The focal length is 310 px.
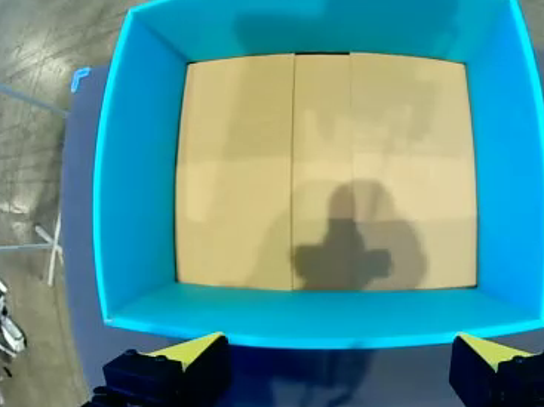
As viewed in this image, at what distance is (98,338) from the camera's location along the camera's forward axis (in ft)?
1.324

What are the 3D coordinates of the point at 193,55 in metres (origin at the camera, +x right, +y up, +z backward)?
(-0.108, 0.186, -0.361)

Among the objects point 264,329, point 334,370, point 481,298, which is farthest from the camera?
point 334,370

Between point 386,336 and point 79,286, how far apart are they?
44.8 centimetres

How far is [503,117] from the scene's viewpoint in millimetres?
229

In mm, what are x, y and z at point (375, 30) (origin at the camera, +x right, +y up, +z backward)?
(100, 187, -284)

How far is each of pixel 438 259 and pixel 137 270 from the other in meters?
0.319

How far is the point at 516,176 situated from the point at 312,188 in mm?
210

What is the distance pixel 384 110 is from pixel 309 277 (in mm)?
206

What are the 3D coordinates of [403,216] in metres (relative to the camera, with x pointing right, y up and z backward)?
(0.141, -0.014, -0.316)

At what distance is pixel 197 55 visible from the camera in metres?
0.362

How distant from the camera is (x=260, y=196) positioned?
35.1 centimetres

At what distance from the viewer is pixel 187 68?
0.380 meters

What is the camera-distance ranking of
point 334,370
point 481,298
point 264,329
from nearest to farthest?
point 264,329 < point 481,298 < point 334,370

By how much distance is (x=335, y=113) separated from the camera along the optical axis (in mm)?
337

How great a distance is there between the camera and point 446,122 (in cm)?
30.9

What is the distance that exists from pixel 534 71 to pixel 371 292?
0.273m

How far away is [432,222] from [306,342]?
0.663 feet

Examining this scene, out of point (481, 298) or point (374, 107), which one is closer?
point (481, 298)

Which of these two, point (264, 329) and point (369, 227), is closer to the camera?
point (264, 329)

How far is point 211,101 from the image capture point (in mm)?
370

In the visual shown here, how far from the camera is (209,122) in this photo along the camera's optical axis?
0.369 m
